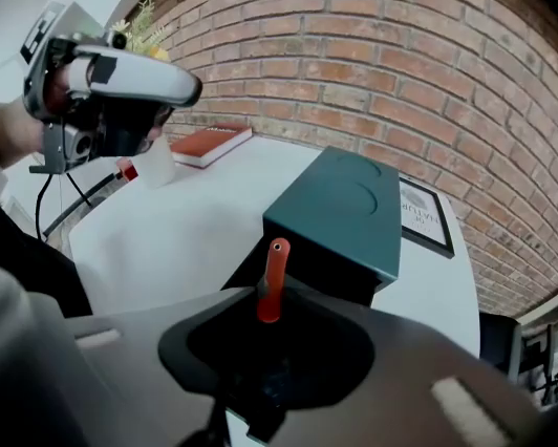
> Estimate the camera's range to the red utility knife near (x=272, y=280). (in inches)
4.1 in.
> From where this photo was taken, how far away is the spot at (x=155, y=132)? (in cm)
10.7 cm.
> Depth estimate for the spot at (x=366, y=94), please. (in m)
0.287 m.
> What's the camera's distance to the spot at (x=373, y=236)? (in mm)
161 mm.
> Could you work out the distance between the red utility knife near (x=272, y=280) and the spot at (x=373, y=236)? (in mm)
125 mm.
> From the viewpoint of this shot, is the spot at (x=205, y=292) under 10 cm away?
Nope.
